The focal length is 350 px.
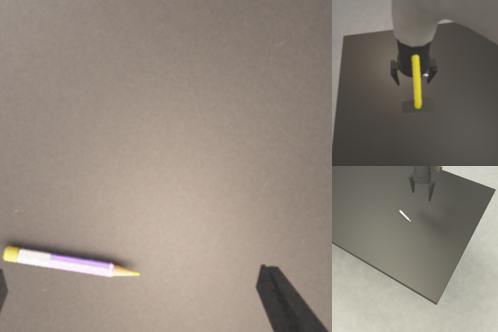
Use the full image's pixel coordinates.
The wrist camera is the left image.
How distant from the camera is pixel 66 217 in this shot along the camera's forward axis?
0.741 feet

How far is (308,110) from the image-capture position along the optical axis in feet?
0.678

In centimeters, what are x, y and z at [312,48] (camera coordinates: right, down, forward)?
(7.5, -6.1, 18.9)

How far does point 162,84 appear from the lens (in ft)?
0.619

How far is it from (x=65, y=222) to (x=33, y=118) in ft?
0.249

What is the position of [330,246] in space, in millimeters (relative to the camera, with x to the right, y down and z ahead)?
(118, 59, 264)

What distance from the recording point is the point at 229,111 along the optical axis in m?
0.201

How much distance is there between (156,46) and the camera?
0.585 feet

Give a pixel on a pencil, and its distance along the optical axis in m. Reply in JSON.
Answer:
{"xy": [65, 262], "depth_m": 0.235}

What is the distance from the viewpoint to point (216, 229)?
9.63 inches

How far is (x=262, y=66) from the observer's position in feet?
0.625

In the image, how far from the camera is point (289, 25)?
0.597 ft
